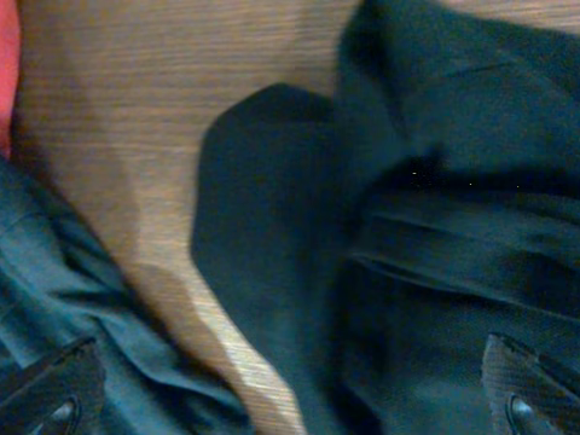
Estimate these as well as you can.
Question: Tell me if pixel x=161, y=117 is nearer to the camera than 510mm.
Options: No | Yes
Answer: Yes

Question: Which one is deeper in the image, pixel x=25, y=82 or pixel x=210, y=387?
Options: pixel x=210, y=387 | pixel x=25, y=82
Answer: pixel x=25, y=82

Question: What depth does the camera see pixel x=123, y=57 at?
Options: 439mm | 215mm | 900mm
Answer: 215mm

Question: Find the real distance, not the image one, between pixel x=173, y=201 and pixel x=97, y=169.
Options: 355mm | 51mm | 98mm | 186mm
Answer: 51mm

Question: Is pixel x=249, y=354 nearer than 99mm to the camera or not?
Options: Yes | No
Answer: No

Question: Tell me the distance from the viewpoint to pixel x=173, y=201.
Options: 292mm | 207mm
Answer: 207mm

Question: What's the depth to pixel x=97, y=169?
Options: 220mm | 73mm | 127mm | 42mm
Answer: 220mm

